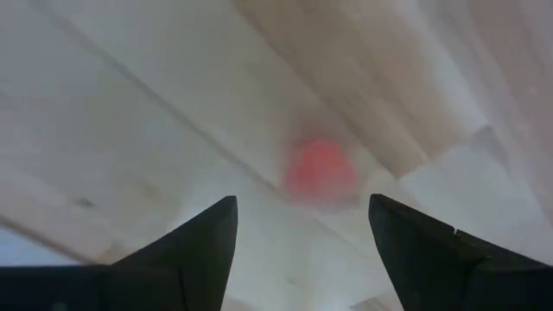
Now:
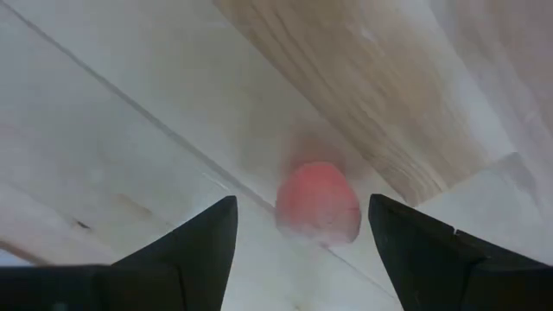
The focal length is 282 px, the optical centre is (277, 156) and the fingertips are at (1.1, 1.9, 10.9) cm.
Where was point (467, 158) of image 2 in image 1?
[445, 132]
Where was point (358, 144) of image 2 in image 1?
[349, 122]
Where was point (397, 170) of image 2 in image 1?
[383, 144]
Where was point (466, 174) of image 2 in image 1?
[445, 146]
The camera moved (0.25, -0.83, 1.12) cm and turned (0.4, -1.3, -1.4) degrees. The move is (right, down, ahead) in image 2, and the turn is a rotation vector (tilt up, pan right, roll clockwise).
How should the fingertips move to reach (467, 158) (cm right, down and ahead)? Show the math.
Match in image 1: (445, 132)
Lens distortion: small
Without the rotation = (445, 132) rotated by (-0.4, 1.3, 1.4) degrees = (454, 138)
Disparity in y = 138 - 158 = -20 px
Pixels from centre = 138 - 156 = -18 px
Depth = (focal length * move down - pixels from centre * move ahead) / disparity = (282 * (-0.83) - (-18) * 1.12) / (-20) = (-234.06 - (-20.16)) / (-20) = -213.9 / (-20) = 10.7 cm
Right of the camera = (x - centre x) * depth / focal length = (467 - 277) * 10.7 / 282 = 7.2 cm
Down from the camera = (y - centre y) * depth / focal length = (158 - 156) * 10.7 / 282 = 0.1 cm
Offset = (right, down, depth) - fingertips = (7.2, 0.1, 10.7) - (1.1, 1.9, 10.9) = (6.1, -1.8, -0.2) cm
If I closed now, would that point be between the fingertips? no
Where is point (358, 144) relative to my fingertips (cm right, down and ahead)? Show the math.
Match in image 1: (349, 122)
Lens distortion: small
Without the rotation = (349, 122) rotated by (-0.4, 1.3, 1.4) degrees = (357, 126)
Disparity in y = 126 - 144 = -18 px
Pixels from centre = 126 - 156 = -30 px
Depth = (focal length * move down - pixels from centre * move ahead) / disparity = (282 * (-0.83) - (-30) * 1.12) / (-18) = (-234.06 - (-33.6)) / (-18) = -200.46 / (-18) = 11.1 cm
Right of the camera = (x - centre x) * depth / focal length = (358 - 277) * 11.1 / 282 = 3.2 cm
Down from the camera = (y - centre y) * depth / focal length = (144 - 156) * 11.1 / 282 = -0.5 cm
Offset = (right, down, depth) - fingertips = (3.2, -0.5, 11.1) - (1.1, 1.9, 10.9) = (2.1, -2.4, 0.2) cm
If I closed now, would that point be between the fingertips? no
